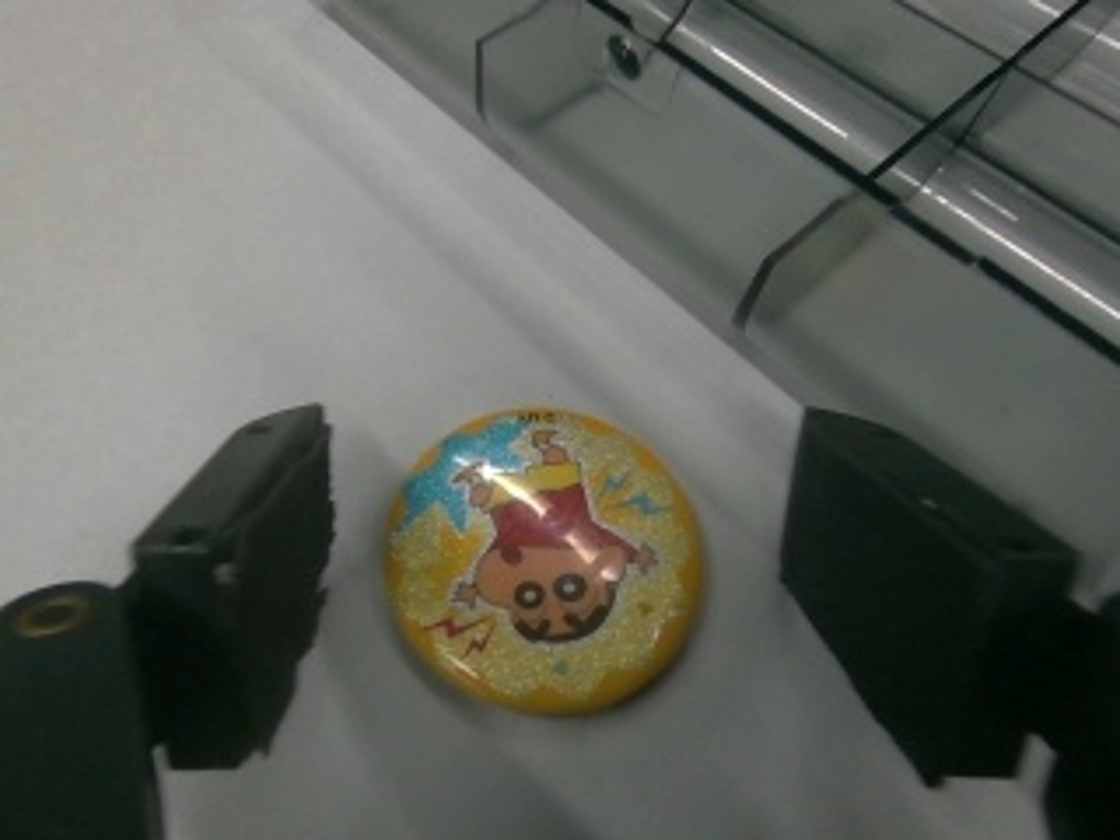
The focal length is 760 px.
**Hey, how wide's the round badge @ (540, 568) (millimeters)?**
I'd put it at 43 mm.

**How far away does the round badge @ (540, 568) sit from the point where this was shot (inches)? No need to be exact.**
4 in, roughly.

